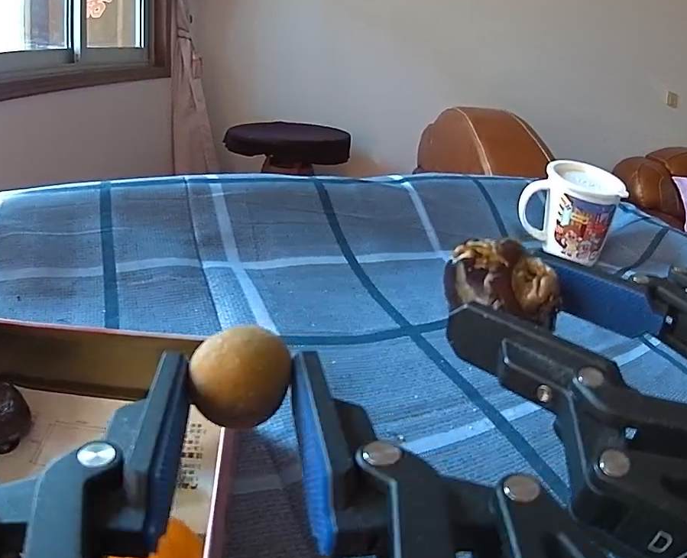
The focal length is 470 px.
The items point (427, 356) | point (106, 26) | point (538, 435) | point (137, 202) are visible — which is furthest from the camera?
point (106, 26)

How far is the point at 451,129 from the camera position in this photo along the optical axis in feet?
5.434

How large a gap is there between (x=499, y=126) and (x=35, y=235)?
146.2 centimetres

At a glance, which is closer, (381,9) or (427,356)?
(427,356)

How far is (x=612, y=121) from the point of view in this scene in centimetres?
231.5

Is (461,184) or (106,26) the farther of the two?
(106,26)

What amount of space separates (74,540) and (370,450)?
0.054 meters

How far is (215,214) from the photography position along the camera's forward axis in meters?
0.403

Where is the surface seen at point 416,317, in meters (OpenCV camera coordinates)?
(0.057, 0.030, 0.360)

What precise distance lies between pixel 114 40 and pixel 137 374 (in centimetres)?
215.9

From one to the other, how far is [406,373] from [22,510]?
25.3 cm

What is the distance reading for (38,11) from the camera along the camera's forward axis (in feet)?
3.969

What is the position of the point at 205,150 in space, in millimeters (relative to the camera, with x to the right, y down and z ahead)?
(-720, -680, 2332)

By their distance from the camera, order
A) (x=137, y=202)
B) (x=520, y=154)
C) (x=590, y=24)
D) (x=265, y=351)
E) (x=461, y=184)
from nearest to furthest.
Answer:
(x=265, y=351) → (x=137, y=202) → (x=461, y=184) → (x=520, y=154) → (x=590, y=24)

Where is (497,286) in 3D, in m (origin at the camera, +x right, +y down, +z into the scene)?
(0.048, 0.003, 0.138)

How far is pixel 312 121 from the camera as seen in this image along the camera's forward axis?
248.5cm

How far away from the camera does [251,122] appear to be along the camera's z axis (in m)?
2.496

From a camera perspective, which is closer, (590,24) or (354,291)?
(354,291)

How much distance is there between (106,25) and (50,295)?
6.564 ft

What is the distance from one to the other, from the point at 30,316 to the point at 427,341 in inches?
11.33

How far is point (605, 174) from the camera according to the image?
48.9 cm

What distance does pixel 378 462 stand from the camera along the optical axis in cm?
8.2

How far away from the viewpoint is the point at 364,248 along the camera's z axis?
0.438 metres
